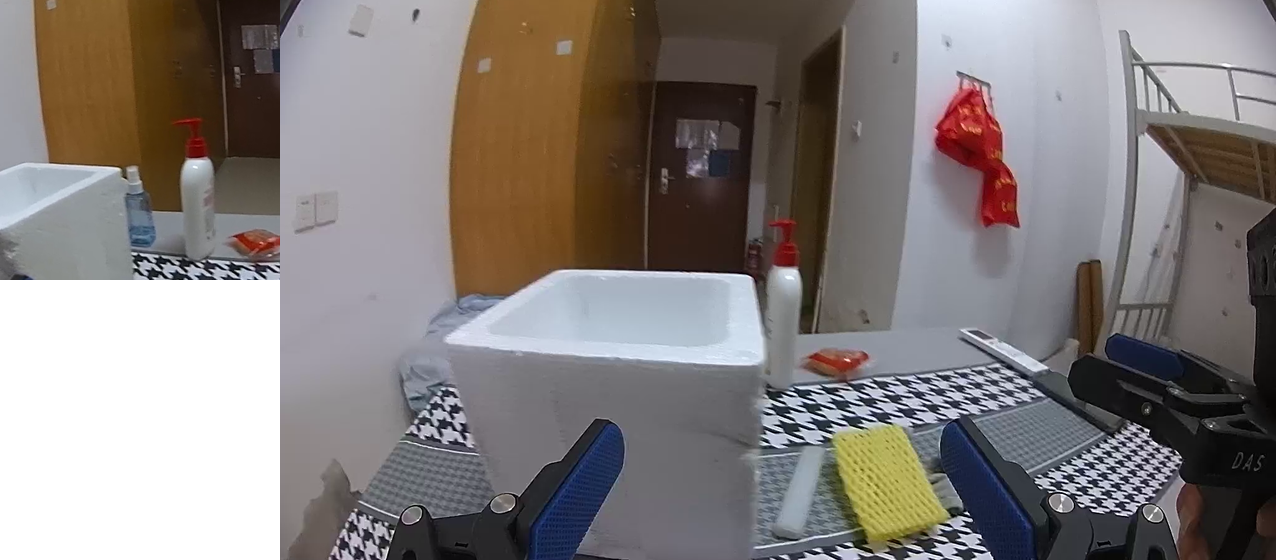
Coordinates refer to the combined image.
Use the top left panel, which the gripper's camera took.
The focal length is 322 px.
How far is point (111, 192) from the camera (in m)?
0.344
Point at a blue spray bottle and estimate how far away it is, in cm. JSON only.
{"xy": [138, 216], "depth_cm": 50.5}
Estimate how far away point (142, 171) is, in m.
1.608
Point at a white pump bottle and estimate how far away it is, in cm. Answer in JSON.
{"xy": [198, 206], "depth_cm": 43.0}
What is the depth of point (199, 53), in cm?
264.4
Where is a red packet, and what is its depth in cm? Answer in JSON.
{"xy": [258, 242], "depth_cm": 44.4}
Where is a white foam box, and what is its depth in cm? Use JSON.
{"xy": [37, 248], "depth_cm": 25.1}
